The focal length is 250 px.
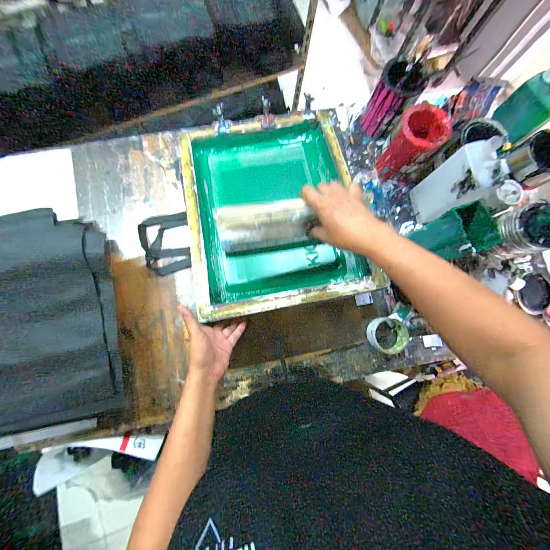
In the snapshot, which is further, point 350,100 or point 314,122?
point 350,100

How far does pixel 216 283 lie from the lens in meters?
0.557

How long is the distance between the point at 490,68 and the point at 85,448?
2747 millimetres

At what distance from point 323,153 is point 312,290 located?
1.323 feet

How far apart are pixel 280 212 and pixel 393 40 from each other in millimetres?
1880

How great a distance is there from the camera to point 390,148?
1.954ft

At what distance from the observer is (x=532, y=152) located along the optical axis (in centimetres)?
54.5

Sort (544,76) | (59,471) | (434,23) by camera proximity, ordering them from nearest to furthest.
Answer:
1. (544,76)
2. (59,471)
3. (434,23)

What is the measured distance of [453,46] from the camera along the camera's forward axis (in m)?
1.520

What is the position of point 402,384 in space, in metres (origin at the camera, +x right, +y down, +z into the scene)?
(0.433, 0.372, 0.833)

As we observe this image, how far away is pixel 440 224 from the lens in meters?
0.508

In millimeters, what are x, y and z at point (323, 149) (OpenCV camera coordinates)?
(134, -344, 675)

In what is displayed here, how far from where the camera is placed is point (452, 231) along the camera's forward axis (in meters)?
0.491

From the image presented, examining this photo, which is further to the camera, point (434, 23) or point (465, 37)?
point (465, 37)

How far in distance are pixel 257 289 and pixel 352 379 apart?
0.325 metres

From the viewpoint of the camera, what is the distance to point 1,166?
0.919 m

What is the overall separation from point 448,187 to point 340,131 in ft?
1.119

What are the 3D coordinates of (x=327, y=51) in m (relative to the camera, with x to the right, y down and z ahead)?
(0.377, -1.610, 1.770)

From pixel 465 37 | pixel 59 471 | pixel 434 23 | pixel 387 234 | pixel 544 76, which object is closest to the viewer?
pixel 387 234

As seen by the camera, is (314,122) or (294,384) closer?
(294,384)

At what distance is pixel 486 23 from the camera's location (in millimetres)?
1380

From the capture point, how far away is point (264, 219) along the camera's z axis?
408 millimetres

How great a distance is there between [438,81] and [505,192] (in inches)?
68.45
